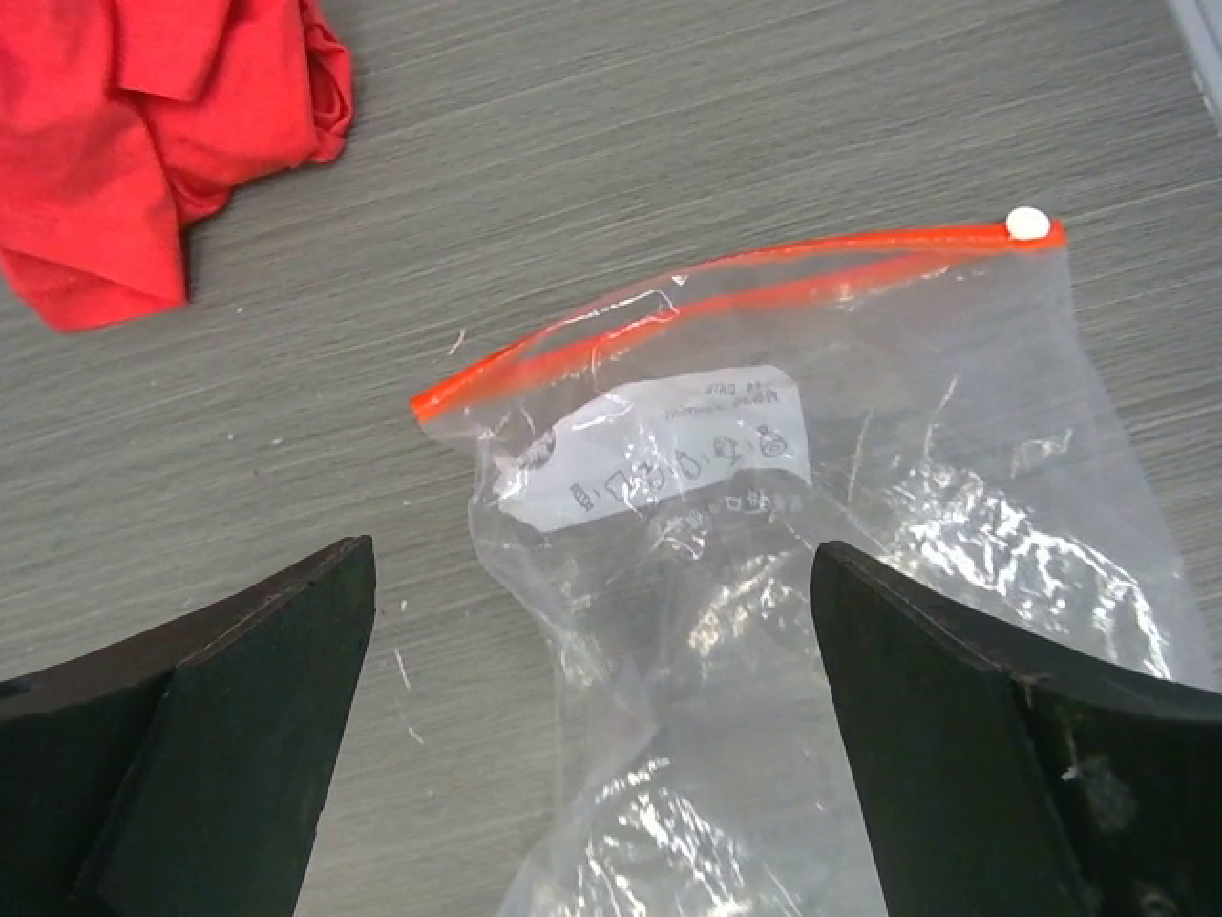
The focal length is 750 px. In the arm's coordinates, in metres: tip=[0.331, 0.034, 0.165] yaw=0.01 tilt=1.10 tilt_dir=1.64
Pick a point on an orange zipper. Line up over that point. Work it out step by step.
Orange zipper: at (936, 249)
Going straight down, the gripper lands at: (635, 595)
Error right in the picture ≈ 0.124 m
Error up in the picture ≈ 0.139 m
Picture right, in the arm's axes = (cos(yaw), sin(yaw)) = (cos(0.01), sin(0.01)) = (1.000, 0.010)
Picture up, in the arm's axes = (-sin(yaw), cos(yaw)) = (-0.010, 1.000)
Move = error right × picture right + error up × picture up = 0.124 × (1.000, 0.010) + 0.139 × (-0.010, 1.000) = (0.123, 0.140) m
Target = tip + move = (0.331, 0.034) + (0.123, 0.140) = (0.454, 0.174) m
Length of the move = √(0.123² + 0.140²) = 0.186 m
Lined up before moving (within 0.02 m)? 0.186 ≥ 0.02, so no
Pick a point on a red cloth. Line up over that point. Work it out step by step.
Red cloth: at (142, 106)
Going straight down, the gripper lands at: (635, 595)
Error right in the picture ≈ -0.189 m
Error up in the picture ≈ 0.187 m
Picture right, in the arm's axes = (cos(yaw), sin(yaw)) = (cos(0.01), sin(0.01)) = (1.000, 0.010)
Picture up, in the arm's axes = (-sin(yaw), cos(yaw)) = (-0.010, 1.000)
Move = error right × picture right + error up × picture up = -0.189 × (1.000, 0.010) + 0.187 × (-0.010, 1.000) = (-0.191, 0.185) m
Target = tip + move = (0.331, 0.034) + (-0.191, 0.185) = (0.140, 0.219) m
Length of the move = √((-0.191)² + 0.185²) = 0.266 m
Lined up before moving (within 0.02 m)? 0.266 ≥ 0.02, so no
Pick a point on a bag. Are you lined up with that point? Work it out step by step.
Bag: at (888, 392)
Going straight down, the gripper lands at: (635, 595)
Error right in the picture ≈ 0.103 m
Error up in the picture ≈ 0.080 m
Picture right, in the arm's axes = (cos(yaw), sin(yaw)) = (cos(0.01), sin(0.01)) = (1.000, 0.010)
Picture up, in the arm's axes = (-sin(yaw), cos(yaw)) = (-0.010, 1.000)
Move = error right × picture right + error up × picture up = 0.103 × (1.000, 0.010) + 0.080 × (-0.010, 1.000) = (0.102, 0.081) m
Target = tip + move = (0.331, 0.034) + (0.102, 0.081) = (0.433, 0.115) m
Length of the move = √(0.102² + 0.081²) = 0.130 m
Lined up (within 0.02 m)? 0.130 ≥ 0.02, so no
